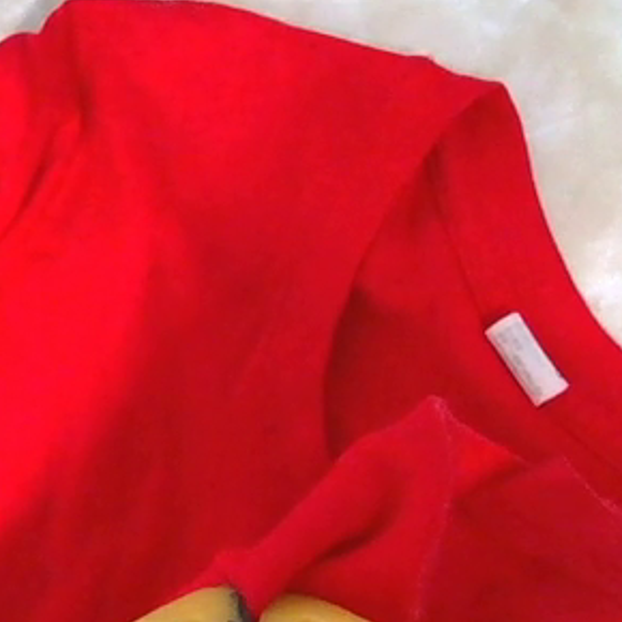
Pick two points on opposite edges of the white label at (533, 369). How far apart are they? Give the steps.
Real span ≈ 2.5 cm
Opposite edges: (500, 322), (552, 397)
Span in pixels = √((552 - 500)² + (397 - 322)²) = 91 px
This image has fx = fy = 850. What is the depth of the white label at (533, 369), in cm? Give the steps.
Distance = focal length · real span / span in pixels = 850 · 2.5 / 91 = 23.4 cm
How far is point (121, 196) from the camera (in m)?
0.289
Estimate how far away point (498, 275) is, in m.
0.244
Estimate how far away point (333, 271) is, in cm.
25.6
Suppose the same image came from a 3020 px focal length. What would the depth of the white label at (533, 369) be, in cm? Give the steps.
Distance = focal length · real span / span in pixels = 3020 · 2.5 / 91 = 83.0 cm
